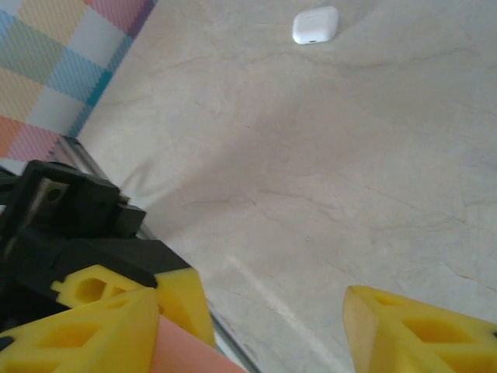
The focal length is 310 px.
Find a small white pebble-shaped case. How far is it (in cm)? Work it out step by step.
Pixel: (314, 25)
Edge pixels: (293, 29), (337, 22)
Size in pixels = √((337 − 293)² + (29 − 22)²) = 45 px
Real size ≈ 5.8 cm
Distance = focal length × real size / size in pixels = 310 × 5.8 / 45 = 40.0 cm
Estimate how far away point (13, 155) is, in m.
0.624
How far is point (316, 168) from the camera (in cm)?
38.7
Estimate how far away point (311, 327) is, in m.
0.357
